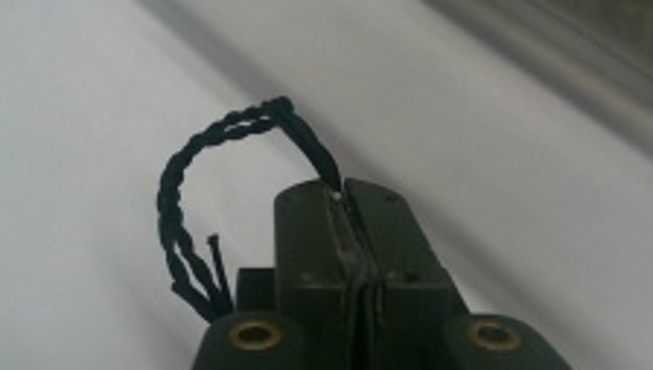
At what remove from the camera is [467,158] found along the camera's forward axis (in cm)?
19.3

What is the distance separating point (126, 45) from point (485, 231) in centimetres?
13.1

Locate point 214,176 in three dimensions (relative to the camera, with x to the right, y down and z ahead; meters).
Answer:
(-0.034, -0.003, 0.188)

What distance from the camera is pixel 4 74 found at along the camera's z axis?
0.204m

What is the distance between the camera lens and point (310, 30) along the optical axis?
0.215 metres

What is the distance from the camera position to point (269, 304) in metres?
0.085

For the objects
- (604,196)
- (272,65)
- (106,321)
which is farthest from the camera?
(272,65)

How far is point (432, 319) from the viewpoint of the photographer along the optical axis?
8.0 cm

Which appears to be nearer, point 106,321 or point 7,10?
point 106,321

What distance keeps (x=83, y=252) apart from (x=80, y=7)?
0.309 ft

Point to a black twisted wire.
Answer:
(170,196)

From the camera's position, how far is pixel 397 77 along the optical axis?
0.677ft

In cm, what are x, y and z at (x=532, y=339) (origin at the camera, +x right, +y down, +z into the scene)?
(2.3, 1.8, 7.3)

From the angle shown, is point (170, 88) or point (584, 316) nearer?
point (584, 316)

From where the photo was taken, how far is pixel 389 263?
0.275ft

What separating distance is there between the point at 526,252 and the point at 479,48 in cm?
7.2

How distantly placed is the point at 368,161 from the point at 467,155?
0.030 meters

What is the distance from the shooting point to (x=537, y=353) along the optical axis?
2.77 inches
